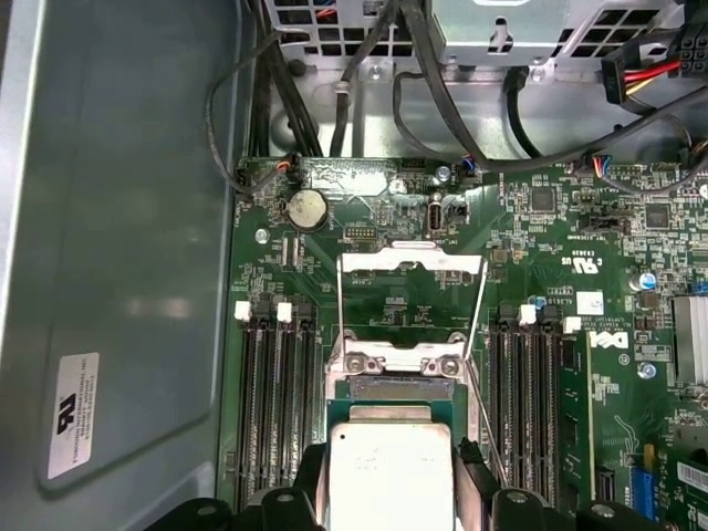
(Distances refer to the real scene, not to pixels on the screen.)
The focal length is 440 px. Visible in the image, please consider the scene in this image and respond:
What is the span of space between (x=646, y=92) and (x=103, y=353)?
28.2 cm

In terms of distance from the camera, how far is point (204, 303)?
205 mm

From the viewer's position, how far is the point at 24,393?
99 millimetres

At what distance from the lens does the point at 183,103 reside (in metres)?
0.178

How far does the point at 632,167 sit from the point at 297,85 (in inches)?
7.53

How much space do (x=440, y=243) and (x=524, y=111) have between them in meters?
0.096

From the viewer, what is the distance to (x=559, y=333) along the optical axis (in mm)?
210

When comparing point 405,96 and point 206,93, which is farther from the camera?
point 405,96

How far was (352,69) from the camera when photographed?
0.815 ft

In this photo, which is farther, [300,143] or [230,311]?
[300,143]

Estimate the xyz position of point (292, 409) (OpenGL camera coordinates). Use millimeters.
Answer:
(-30, -69, -218)

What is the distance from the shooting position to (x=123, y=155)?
0.137 meters

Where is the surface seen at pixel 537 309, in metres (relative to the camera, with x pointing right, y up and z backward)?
(0.089, -0.018, -0.211)

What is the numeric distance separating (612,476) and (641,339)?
0.068m

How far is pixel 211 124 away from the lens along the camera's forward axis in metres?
0.198

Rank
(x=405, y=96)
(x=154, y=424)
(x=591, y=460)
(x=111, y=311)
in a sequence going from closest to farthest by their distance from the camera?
1. (x=111, y=311)
2. (x=154, y=424)
3. (x=591, y=460)
4. (x=405, y=96)

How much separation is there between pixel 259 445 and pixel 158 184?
133 millimetres

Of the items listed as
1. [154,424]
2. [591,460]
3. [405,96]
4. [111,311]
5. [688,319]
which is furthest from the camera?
[405,96]

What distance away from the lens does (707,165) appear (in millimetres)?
219

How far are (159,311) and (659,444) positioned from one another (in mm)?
227

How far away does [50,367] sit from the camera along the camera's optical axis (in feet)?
0.351

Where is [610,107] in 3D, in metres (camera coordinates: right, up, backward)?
(0.146, 0.093, -0.246)
